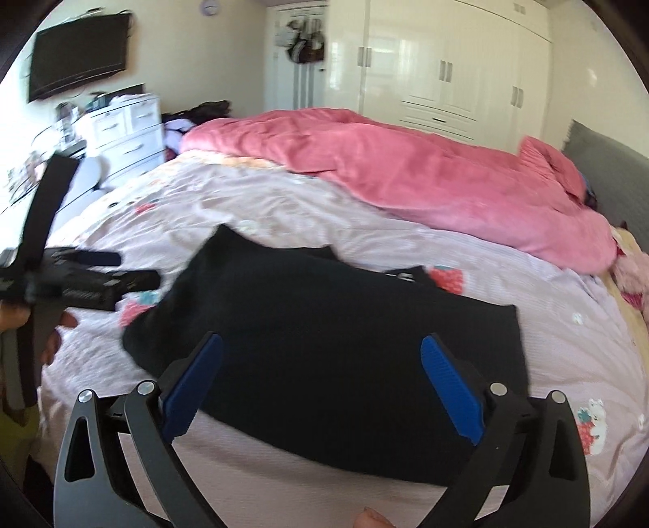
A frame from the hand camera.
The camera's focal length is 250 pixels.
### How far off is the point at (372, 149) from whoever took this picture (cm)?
48.3 cm

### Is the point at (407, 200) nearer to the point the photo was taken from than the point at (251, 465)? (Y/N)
N

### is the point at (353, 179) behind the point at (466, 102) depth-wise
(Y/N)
N

